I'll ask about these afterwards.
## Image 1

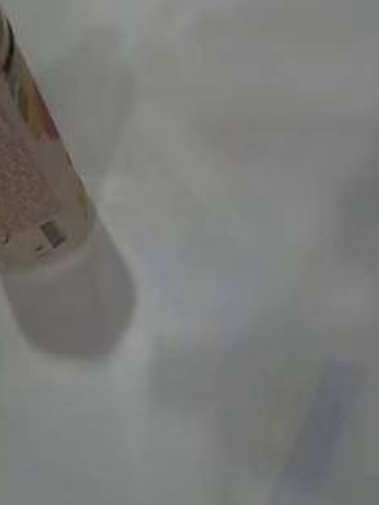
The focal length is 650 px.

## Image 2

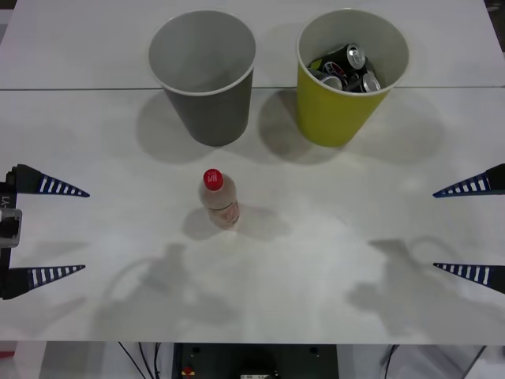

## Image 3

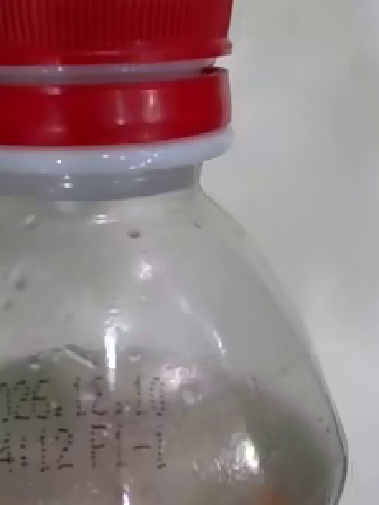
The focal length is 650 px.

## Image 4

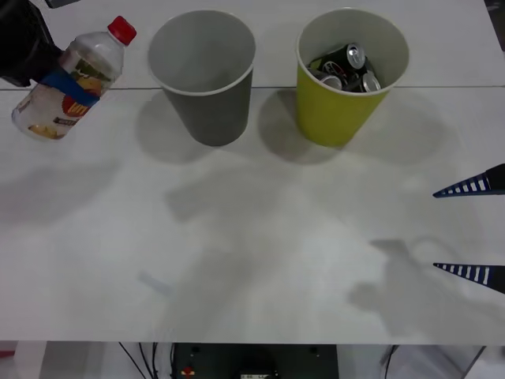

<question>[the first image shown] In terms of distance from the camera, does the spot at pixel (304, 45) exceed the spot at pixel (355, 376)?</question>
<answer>yes</answer>
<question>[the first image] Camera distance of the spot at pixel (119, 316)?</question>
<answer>approximately 14.3 inches</answer>
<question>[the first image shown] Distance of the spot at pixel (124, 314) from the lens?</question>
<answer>approximately 14.3 inches</answer>
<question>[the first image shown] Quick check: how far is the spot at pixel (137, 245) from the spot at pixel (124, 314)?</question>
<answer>approximately 1.7 inches</answer>
